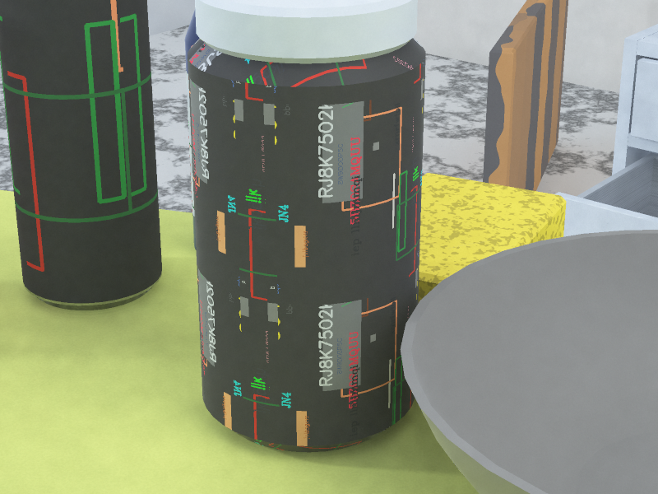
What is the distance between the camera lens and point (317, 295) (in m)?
0.374

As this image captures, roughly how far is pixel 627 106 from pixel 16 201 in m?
1.162

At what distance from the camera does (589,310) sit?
426mm

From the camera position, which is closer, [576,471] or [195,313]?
[576,471]

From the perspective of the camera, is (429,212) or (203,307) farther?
(429,212)

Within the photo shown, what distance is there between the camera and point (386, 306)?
0.386m

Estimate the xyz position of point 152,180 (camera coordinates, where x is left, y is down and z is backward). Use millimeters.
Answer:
(65, -25, -488)

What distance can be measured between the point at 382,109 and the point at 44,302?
193 mm

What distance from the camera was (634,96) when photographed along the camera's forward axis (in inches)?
59.70

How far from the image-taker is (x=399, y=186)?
0.374 m

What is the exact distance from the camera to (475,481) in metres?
0.319

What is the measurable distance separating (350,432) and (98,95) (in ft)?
0.495

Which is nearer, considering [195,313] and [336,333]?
[336,333]

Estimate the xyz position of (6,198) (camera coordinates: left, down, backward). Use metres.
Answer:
(0.145, -0.022, -0.594)

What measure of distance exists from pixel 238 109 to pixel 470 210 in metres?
0.149

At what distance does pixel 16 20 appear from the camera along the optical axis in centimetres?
44.7

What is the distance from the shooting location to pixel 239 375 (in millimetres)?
392

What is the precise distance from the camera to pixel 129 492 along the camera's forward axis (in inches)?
15.07

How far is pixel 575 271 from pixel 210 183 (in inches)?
5.02

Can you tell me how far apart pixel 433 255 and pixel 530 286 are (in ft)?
0.133

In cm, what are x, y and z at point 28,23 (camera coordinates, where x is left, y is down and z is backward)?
(10.2, -7.5, -44.5)
